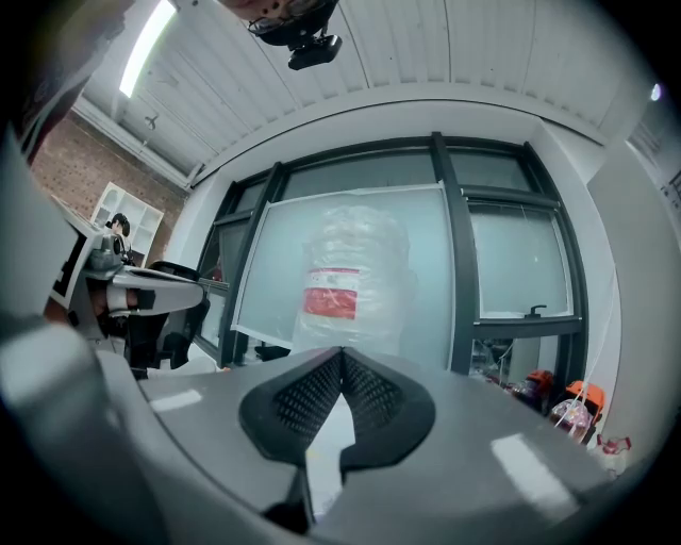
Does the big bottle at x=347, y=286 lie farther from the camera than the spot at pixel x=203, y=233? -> No.
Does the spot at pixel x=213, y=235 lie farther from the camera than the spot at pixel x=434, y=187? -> Yes.
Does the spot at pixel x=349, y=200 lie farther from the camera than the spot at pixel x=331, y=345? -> Yes.
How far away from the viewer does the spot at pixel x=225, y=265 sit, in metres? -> 1.57 metres.
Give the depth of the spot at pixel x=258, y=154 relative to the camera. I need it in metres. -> 1.53 metres.
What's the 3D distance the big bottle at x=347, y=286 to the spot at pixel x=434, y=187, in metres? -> 1.12 metres.
